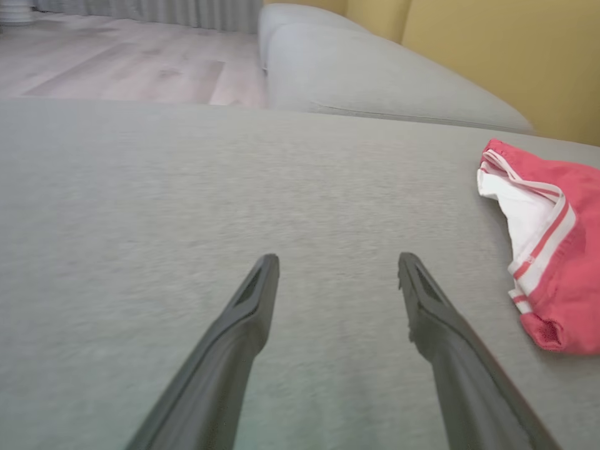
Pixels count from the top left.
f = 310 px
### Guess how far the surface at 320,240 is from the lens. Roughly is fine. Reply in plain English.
Depth: 18 cm.

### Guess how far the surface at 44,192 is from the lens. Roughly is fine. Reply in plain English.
Depth: 20 cm.

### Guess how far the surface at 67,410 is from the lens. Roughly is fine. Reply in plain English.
Depth: 11 cm.

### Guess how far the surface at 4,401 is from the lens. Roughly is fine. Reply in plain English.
Depth: 11 cm.

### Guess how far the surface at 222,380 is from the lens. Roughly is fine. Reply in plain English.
Depth: 7 cm.

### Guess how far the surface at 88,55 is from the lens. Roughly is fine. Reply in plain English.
Depth: 186 cm.

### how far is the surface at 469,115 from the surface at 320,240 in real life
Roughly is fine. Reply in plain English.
Estimated: 57 cm.

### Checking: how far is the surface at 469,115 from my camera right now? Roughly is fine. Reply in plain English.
I'd say 59 cm.

